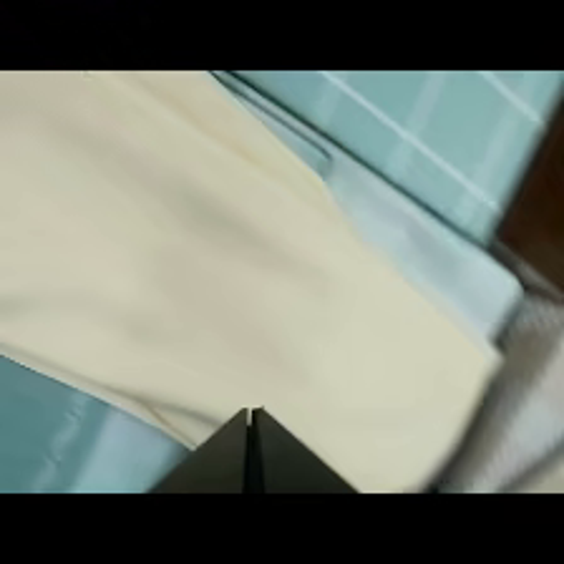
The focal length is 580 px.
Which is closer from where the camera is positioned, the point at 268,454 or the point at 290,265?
the point at 268,454

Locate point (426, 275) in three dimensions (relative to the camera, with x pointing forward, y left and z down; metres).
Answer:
(0.406, -0.128, -0.026)

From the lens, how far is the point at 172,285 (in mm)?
367

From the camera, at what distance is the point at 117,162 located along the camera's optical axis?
13.22 inches

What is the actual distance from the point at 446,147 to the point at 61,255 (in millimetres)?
255

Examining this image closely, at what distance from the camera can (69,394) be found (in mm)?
374

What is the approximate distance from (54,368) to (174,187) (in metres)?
0.14

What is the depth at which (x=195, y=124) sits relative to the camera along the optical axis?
34.0 cm

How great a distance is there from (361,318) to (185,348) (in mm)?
125

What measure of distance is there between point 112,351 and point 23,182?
0.11m

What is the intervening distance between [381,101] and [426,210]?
80 mm

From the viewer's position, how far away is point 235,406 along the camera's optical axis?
402 millimetres

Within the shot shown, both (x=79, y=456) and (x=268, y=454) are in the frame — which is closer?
(x=268, y=454)

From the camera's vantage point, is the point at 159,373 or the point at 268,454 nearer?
the point at 268,454

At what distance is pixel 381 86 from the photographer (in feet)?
1.18

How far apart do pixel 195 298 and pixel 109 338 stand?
0.06 metres

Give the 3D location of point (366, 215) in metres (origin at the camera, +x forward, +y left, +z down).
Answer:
(0.382, -0.080, -0.065)

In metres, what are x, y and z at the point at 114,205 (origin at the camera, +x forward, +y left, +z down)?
(0.343, 0.077, -0.064)

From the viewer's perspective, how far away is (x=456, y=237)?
402 millimetres

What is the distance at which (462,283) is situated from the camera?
414 millimetres

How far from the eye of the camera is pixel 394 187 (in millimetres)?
382
